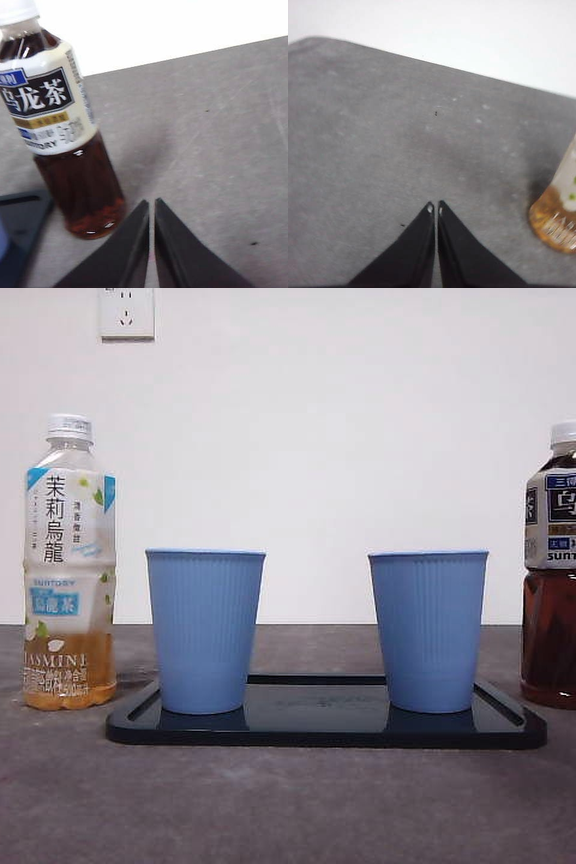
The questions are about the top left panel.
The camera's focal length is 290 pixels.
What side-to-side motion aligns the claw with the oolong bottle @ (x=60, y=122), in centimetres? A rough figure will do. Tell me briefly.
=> 7 centimeters left.
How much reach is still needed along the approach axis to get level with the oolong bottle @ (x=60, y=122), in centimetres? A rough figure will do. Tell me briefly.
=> Looks like 11 centimeters.
